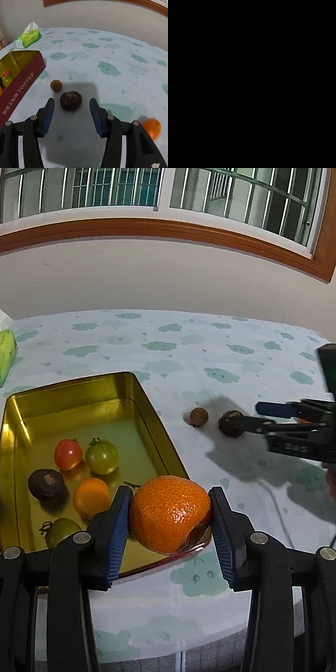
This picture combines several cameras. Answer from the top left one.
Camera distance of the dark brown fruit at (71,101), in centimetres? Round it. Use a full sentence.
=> The distance between the lens and the dark brown fruit at (71,101) is 14 centimetres.
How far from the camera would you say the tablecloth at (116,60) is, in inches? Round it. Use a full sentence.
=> In camera coordinates, the tablecloth at (116,60) has a depth of 10 inches.
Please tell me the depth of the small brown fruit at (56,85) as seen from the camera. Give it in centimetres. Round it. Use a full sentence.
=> Relative to the camera, the small brown fruit at (56,85) sits at a depth of 18 centimetres.
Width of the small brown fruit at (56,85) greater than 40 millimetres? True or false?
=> false
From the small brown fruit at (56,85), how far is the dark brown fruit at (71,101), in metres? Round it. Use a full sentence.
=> The distance of the small brown fruit at (56,85) from the dark brown fruit at (71,101) is about 0.05 metres.
